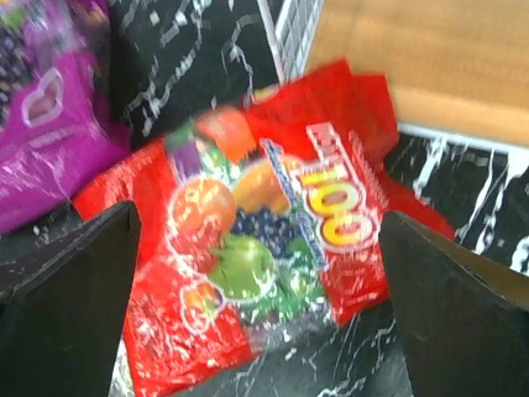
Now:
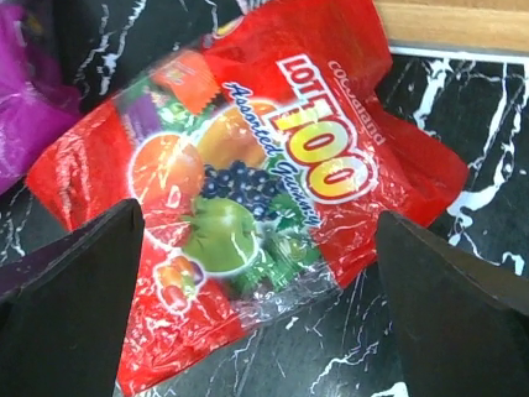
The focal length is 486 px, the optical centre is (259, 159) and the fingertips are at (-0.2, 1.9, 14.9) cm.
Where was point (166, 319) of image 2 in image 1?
[185, 336]
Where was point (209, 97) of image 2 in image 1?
[246, 150]
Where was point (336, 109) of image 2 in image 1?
[351, 172]
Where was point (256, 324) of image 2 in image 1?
[261, 351]
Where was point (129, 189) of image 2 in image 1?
[168, 220]
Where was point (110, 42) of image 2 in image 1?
[157, 91]
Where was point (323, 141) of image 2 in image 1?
[337, 198]
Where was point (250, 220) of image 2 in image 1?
[268, 258]
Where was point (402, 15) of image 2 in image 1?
[410, 99]
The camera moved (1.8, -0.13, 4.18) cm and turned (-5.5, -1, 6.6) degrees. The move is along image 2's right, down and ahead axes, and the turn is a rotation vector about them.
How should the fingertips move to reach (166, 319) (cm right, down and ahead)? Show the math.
Match in image 1: (185, 336)
Lens distortion: small
Without the rotation = (185, 336) rotated by (5.5, 1, -6.6) degrees = (213, 291)
Parallax in x = 213 - 166 = 47 px
Pixels from centre = 213 - 259 = -46 px
Depth = (focal length · move right - pixels from centre · move ahead) / parallax = (486 · 1.8 - (-46) · 4.18) / 47 = (874.8 - (-192.28)) / 47 = 1067.08 / 47 = 22.7 cm
Right of the camera = (x - centre x) · depth / focal length = (166 - 259) · 22.7 / 486 = -4.3 cm
Down from the camera = (y - centre y) · depth / focal length = (319 - 159) · 22.7 / 486 = 7.5 cm
Offset = (right, down, depth) - fingertips = (-4.3, 7.5, 22.7) - (-0.2, 1.9, 14.9) = (-4.1, 5.6, 7.8) cm
Is that point where the fingertips would close? no
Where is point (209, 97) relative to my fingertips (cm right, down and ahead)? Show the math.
Match in image 1: (246, 150)
Lens distortion: small
Without the rotation = (246, 150) rotated by (5.5, 1, -6.6) degrees = (251, 104)
Parallax in x = 251 - 209 = 42 px
Pixels from centre = 251 - 259 = -8 px
Depth = (focal length · move right - pixels from centre · move ahead) / parallax = (486 · 1.8 - (-8) · 4.18) / 42 = (874.8 - (-33.44)) / 42 = 908.24 / 42 = 21.6 cm
Right of the camera = (x - centre x) · depth / focal length = (209 - 259) · 21.6 / 486 = -2.2 cm
Down from the camera = (y - centre y) · depth / focal length = (97 - 159) · 21.6 / 486 = -2.8 cm
Offset = (right, down, depth) - fingertips = (-2.2, -2.8, 21.6) - (-0.2, 1.9, 14.9) = (-2.0, -4.7, 6.7) cm
Is that point where the fingertips would close? no
